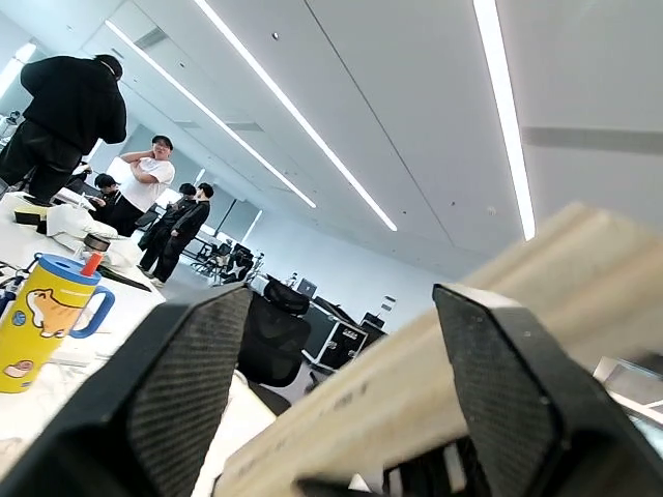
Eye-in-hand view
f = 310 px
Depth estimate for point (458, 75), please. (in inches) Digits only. 85.2
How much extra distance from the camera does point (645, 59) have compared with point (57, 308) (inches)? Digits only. 40.4
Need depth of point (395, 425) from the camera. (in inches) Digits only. 5.1
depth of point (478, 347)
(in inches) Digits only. 2.8
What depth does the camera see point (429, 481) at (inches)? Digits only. 5.9
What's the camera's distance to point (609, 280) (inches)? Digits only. 3.7
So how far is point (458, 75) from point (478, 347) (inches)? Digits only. 103.3
